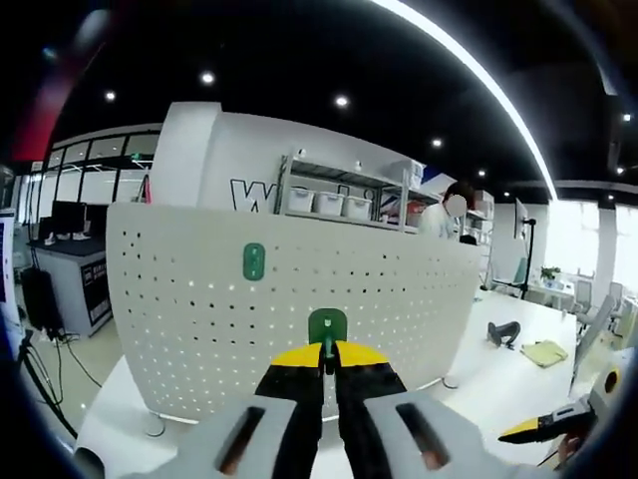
1. How far away from the viewer does the person at (x=454, y=204) sit? No need to be exact.
1.4 meters
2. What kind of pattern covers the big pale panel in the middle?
Rows of small round holes
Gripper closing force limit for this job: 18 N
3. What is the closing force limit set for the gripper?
The gripper's closing force limit is 18 N.
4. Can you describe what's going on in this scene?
A gripper with yellow and black fingers is holding a green piece in front of a pale upright board on a white table. Behind it is a bright office or lab with a dark ceiling, metal shelving, and someone in light clothing. Another yellow-tipped tool is visible at the lower right.
